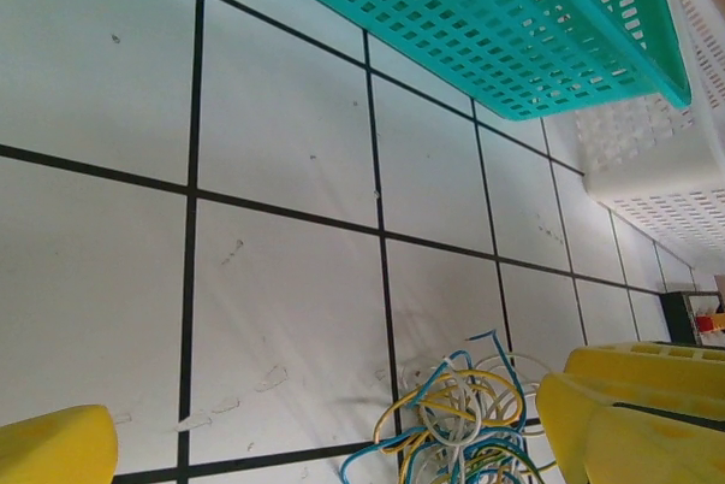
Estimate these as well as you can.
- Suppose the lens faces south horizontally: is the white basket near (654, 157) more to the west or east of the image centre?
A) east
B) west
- B) west
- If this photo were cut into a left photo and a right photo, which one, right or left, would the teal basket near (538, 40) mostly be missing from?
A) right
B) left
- B) left
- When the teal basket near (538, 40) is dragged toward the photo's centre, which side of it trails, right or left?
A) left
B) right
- B) right
